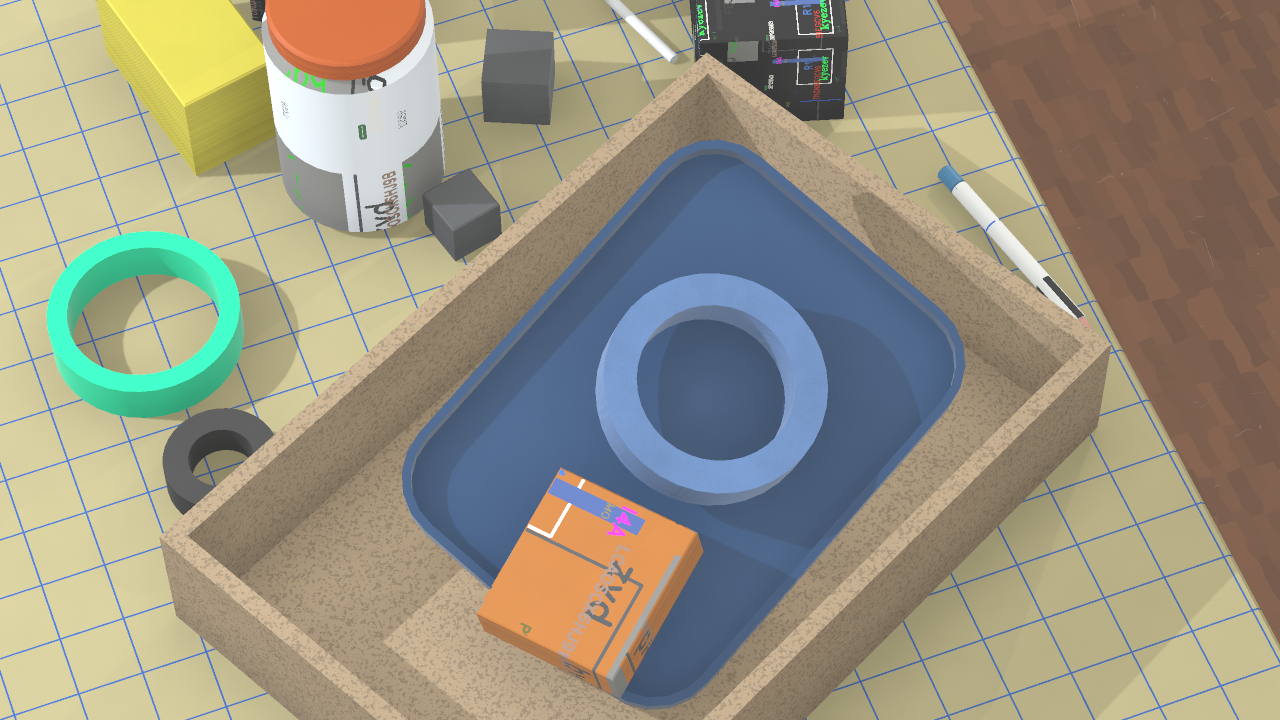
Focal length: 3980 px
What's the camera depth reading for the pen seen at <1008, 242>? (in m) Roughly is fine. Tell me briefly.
Approximately 2.0 m.
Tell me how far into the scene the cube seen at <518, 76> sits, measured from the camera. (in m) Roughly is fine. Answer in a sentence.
The cube seen at <518, 76> sits about 2.0 m away.
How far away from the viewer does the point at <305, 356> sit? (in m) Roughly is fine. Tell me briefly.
Estimated at 2.0 m.
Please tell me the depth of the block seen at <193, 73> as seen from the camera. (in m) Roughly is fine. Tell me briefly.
Depth: 2.0 m.
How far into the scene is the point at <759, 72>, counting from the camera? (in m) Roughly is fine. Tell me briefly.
Maybe 2.0 m.
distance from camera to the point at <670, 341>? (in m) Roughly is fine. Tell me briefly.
Roughly 1.9 m from the viewpoint.
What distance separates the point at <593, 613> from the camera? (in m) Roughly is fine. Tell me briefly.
Estimated at 1.8 m.
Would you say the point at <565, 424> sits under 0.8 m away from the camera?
No
